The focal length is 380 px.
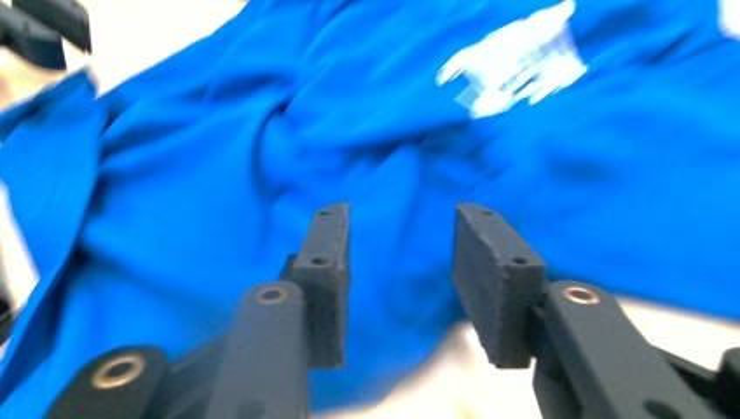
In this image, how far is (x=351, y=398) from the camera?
9.7 centimetres

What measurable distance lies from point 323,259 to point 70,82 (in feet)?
0.85

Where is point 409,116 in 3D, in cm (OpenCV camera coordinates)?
(1.8, -4.2, 17.1)

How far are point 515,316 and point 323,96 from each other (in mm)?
152

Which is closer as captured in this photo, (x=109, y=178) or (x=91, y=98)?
(x=109, y=178)

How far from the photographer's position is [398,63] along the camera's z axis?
20.1cm

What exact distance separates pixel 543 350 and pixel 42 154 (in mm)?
251

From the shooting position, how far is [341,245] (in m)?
0.08

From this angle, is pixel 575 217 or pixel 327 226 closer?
pixel 327 226

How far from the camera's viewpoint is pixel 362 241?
0.438 ft

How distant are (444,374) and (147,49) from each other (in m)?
0.28

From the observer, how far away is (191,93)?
0.722 feet

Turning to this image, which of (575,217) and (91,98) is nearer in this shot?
(575,217)

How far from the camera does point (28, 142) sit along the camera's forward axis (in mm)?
209

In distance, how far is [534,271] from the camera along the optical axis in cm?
7.1

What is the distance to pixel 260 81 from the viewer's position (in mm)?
216

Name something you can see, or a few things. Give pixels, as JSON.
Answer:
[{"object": "shirt", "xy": [217, 131]}]

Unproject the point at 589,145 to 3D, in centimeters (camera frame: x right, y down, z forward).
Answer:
(8.8, -2.5, 15.1)
